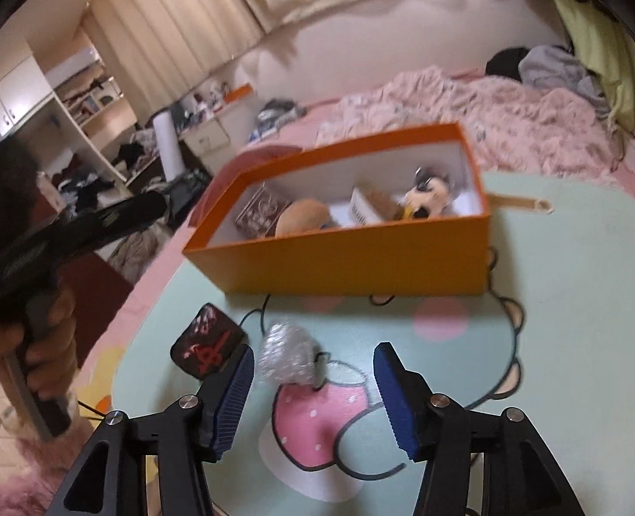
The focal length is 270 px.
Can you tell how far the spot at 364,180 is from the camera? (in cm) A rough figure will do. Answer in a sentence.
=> The camera's distance to the spot at 364,180 comes out to 25 cm.
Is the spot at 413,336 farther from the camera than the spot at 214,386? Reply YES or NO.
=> YES
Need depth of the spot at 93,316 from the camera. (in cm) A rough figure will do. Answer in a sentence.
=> The distance between the lens and the spot at 93,316 is 116 cm.
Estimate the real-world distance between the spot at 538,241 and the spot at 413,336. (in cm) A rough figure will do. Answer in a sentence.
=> The estimated distance from the spot at 413,336 to the spot at 538,241 is 13 cm.
